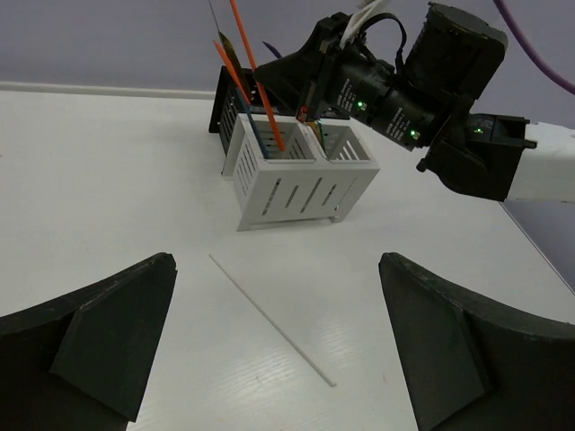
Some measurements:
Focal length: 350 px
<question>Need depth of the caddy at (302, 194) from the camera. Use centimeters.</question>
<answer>49.4</answer>
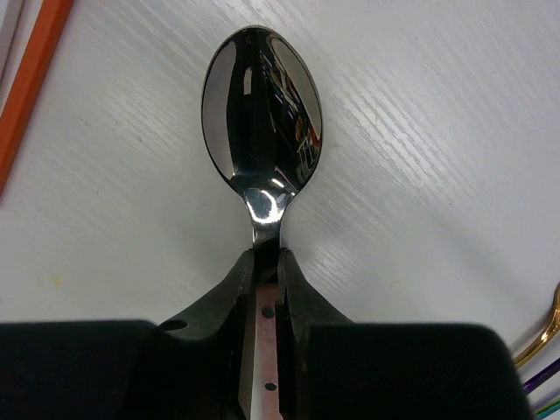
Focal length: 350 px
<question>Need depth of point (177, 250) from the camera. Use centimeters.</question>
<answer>15.0</answer>
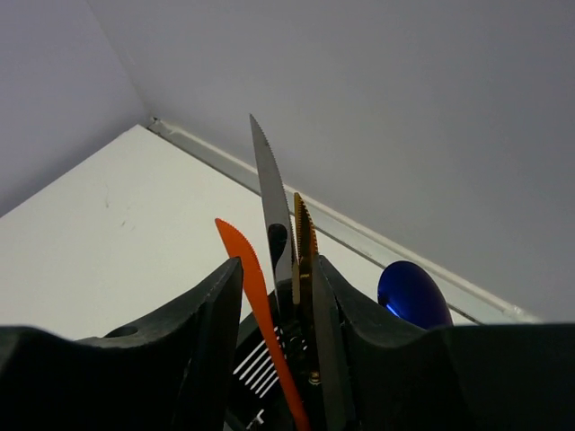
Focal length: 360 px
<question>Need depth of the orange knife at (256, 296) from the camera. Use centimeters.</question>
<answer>19.2</answer>
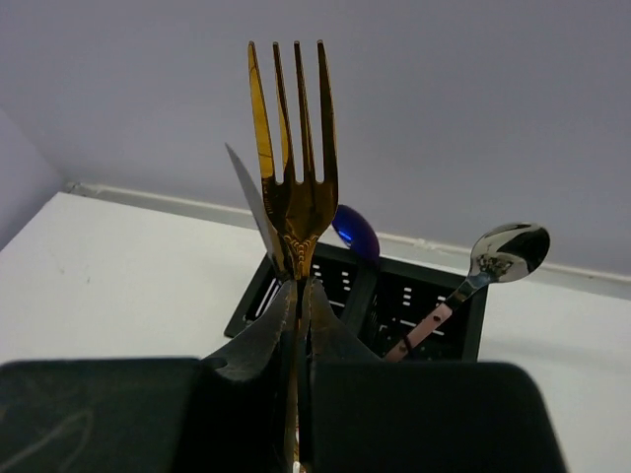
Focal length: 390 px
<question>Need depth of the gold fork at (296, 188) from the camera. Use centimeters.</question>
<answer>13.5</answer>
